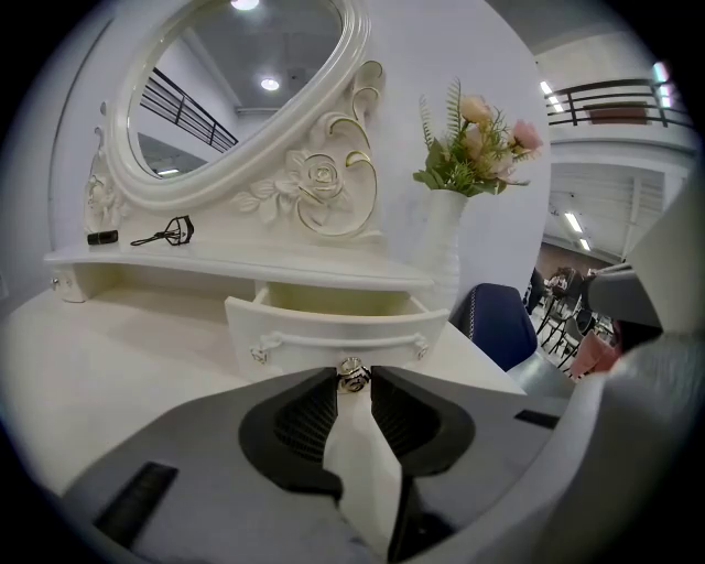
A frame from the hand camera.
When the spot at pixel (x=458, y=295) and the spot at pixel (x=433, y=225) are compared by distance to the camera, the closer is the spot at pixel (x=433, y=225).
In this photo, of the spot at pixel (x=390, y=289) and the spot at pixel (x=465, y=242), the more distant one is the spot at pixel (x=465, y=242).
The z-distance from the camera to the spot at pixel (x=299, y=195) is 0.214 meters.
The spot at pixel (x=380, y=145) appears at a camera distance of 0.232 meters.
The camera sees the spot at pixel (x=421, y=148) at a depth of 0.246 meters.
